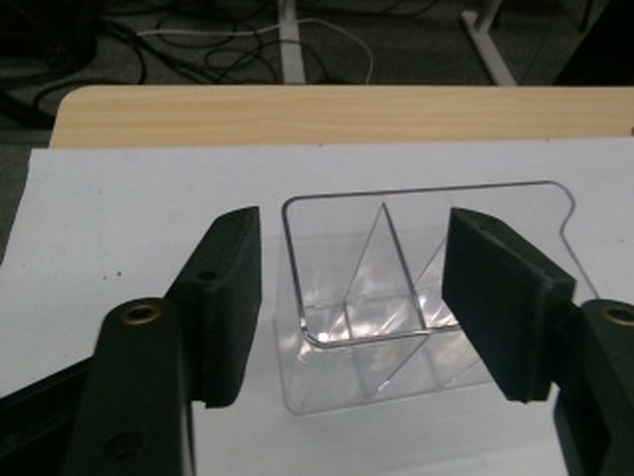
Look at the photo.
**Question:** How far is the spot at x=88, y=56 beyond the spot at x=230, y=147 as seen from the camera? Roughly is fine.
**Answer:** Relative to the camera, the spot at x=88, y=56 is deeper than the spot at x=230, y=147 by 102 centimeters.

**Question:** I'm wondering how far the spot at x=10, y=139 is from the spot at x=230, y=147. Roughly is fine.
**Answer:** Taking depth into account, the spot at x=230, y=147 and the spot at x=10, y=139 are 112 centimeters apart.

**Question:** What's the straight distance from the spot at x=460, y=453 over to the spot at x=28, y=403? Roughly is fine.
**Answer:** distance from the spot at x=460, y=453 to the spot at x=28, y=403 is roughly 21 centimeters

**Question:** I need to know which of the spot at x=68, y=74 and the spot at x=28, y=403 is farther from the camera.
**Answer:** Of the spot at x=68, y=74 and the spot at x=28, y=403, the one with the larger depth is the spot at x=68, y=74.

